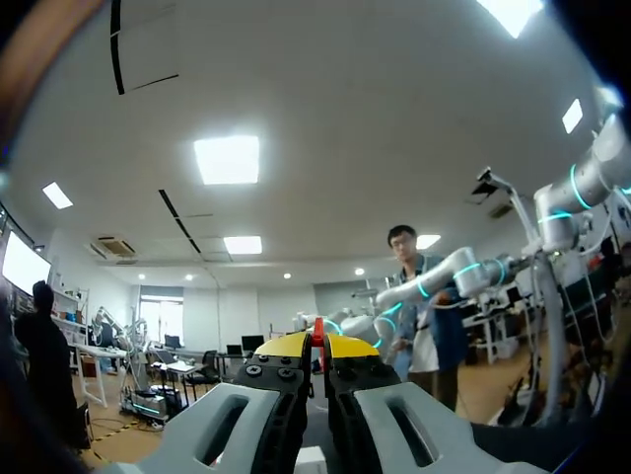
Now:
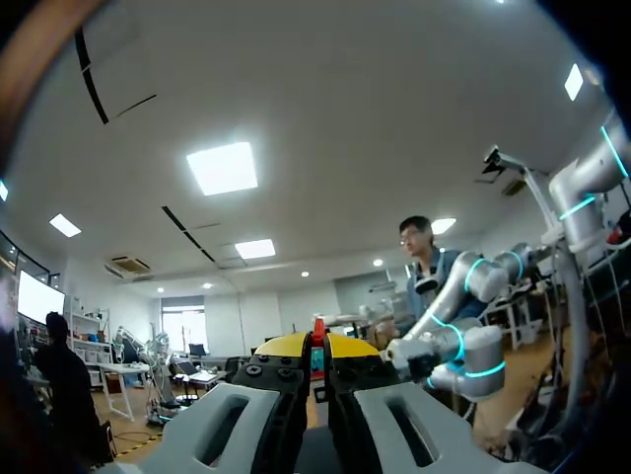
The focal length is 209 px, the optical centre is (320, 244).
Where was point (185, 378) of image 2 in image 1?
[163, 367]
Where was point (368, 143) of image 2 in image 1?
[368, 154]
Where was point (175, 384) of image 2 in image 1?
[150, 373]
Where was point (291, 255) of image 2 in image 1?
[277, 255]
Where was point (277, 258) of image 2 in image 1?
[263, 256]
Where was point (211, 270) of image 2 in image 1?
[195, 261]
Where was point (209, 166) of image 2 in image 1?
[214, 155]
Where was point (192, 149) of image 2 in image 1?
[201, 136]
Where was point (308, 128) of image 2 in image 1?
[315, 133]
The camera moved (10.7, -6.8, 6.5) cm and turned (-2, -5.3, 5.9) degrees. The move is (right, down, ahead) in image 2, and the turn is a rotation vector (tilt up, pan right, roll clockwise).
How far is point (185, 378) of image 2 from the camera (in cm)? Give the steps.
Match in image 1: (163, 367)
Lens distortion: too large to triangulate
Estimated depth ≈ 165.5 cm
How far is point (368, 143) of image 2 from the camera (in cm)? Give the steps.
Match in image 1: (368, 154)
Lens distortion: too large to triangulate
Estimated depth ≈ 182.1 cm
